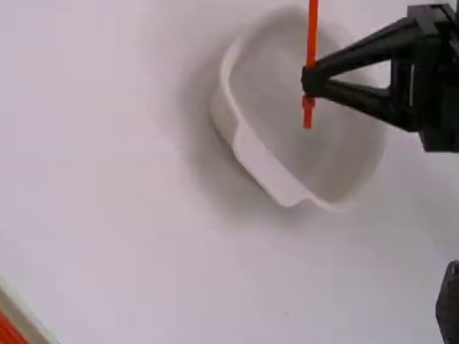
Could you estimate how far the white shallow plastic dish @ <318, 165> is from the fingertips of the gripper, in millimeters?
318 mm
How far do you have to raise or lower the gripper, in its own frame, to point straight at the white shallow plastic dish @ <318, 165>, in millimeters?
down by 140 mm
